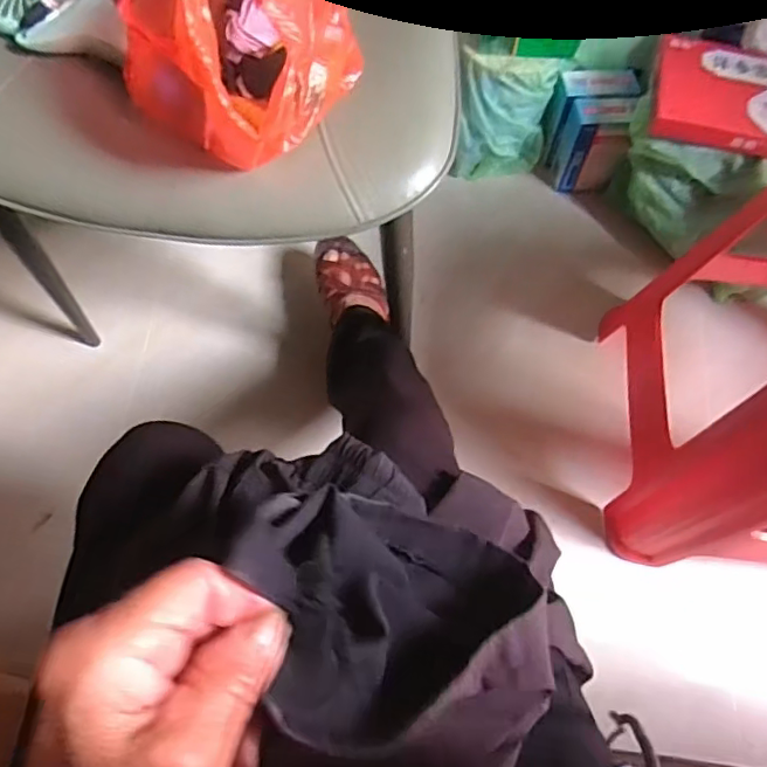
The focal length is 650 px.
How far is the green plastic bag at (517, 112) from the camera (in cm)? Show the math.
Endpoints: (467, 43), (467, 180)
True size ≈ 19.9 cm
Size in pixels = 180 - 43 = 137 px
Depth = focal length × true size / size in pixels = 650 × 19.9 / 137 = 94.4 cm
